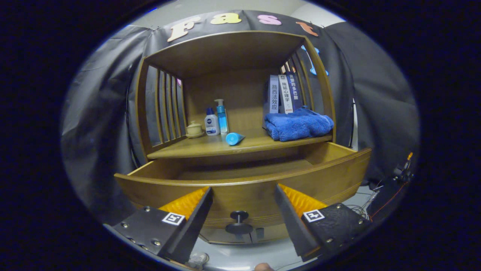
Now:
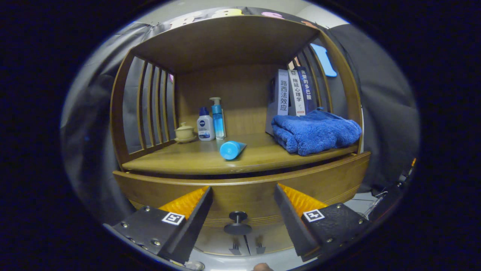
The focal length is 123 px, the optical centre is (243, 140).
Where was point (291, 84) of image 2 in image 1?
[280, 87]
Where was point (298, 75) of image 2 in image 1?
[287, 79]
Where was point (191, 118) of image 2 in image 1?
[199, 117]
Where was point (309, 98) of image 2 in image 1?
[296, 98]
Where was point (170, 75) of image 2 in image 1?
[178, 80]
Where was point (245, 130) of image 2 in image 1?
[245, 126]
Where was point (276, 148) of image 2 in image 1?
[267, 138]
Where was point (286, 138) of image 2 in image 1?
[271, 129]
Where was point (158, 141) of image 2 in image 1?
[172, 137]
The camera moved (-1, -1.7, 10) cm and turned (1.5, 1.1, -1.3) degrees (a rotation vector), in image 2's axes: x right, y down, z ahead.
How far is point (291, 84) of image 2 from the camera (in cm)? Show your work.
Same point in image 1: (280, 87)
Lens distortion: too large to triangulate
Estimated depth: about 33.7 cm
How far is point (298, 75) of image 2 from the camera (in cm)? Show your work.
Same point in image 1: (287, 79)
Lens distortion: too large to triangulate
Estimated depth: about 32.7 cm
